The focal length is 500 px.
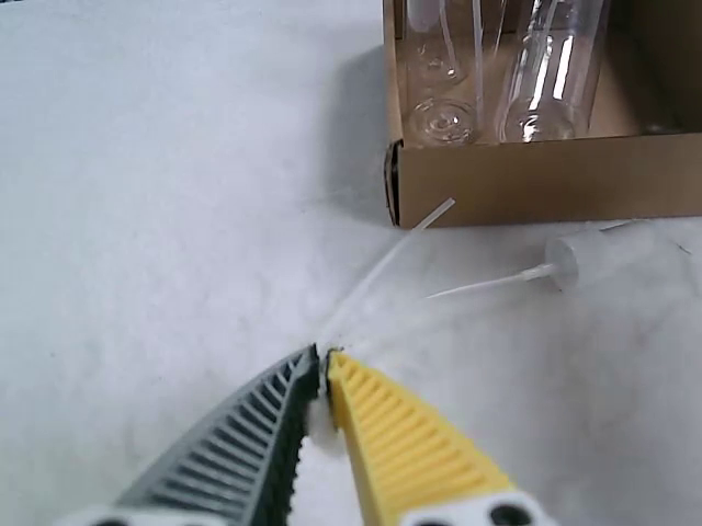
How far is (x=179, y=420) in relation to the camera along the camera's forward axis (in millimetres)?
208

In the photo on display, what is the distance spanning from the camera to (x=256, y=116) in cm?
29.8

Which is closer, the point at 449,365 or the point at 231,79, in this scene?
the point at 449,365

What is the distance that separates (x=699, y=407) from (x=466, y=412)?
88mm

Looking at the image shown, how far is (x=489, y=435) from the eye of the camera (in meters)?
0.189

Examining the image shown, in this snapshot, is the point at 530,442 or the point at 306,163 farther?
the point at 306,163

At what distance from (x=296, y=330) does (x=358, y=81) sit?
16.8 cm

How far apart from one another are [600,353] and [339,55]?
9.18 inches

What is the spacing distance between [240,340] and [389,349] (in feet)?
0.221

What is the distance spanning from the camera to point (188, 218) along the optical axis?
26.2 centimetres

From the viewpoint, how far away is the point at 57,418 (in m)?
0.210

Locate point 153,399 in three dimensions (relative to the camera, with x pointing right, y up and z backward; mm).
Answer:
(-80, -61, -213)

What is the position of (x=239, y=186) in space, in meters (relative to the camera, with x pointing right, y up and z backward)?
(-0.055, 0.038, -0.271)

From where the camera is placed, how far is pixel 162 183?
276 mm

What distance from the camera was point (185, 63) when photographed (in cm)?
32.4

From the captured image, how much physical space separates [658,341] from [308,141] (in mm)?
197

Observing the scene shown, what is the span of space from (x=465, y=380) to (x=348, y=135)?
15.6 cm

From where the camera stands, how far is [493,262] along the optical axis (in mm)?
227

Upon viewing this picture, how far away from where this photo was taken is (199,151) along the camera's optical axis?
0.286 m

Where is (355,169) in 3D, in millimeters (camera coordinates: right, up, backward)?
(9, 48, -274)
